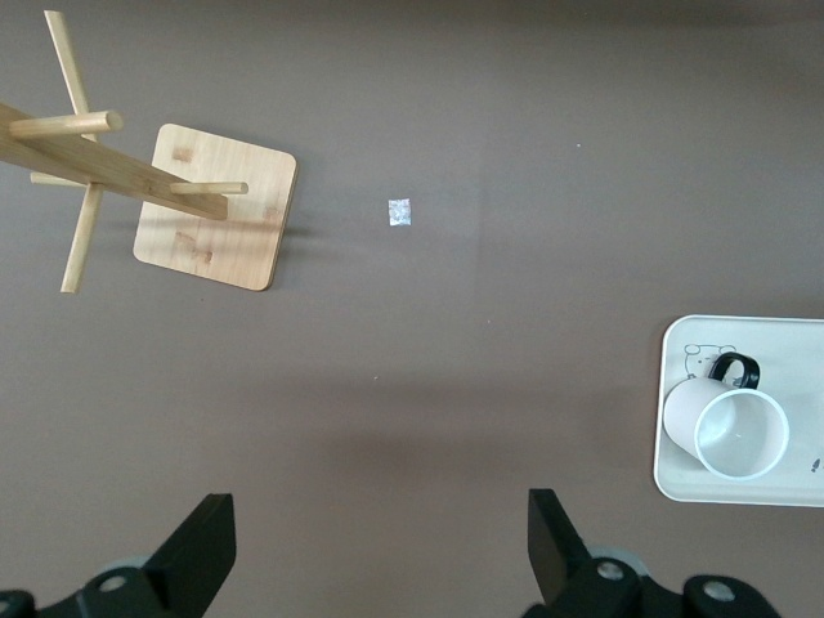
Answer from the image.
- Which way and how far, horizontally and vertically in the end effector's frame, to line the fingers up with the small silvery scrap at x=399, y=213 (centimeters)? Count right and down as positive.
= [-0.9, -14.2]
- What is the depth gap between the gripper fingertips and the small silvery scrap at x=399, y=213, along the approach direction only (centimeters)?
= 42.0
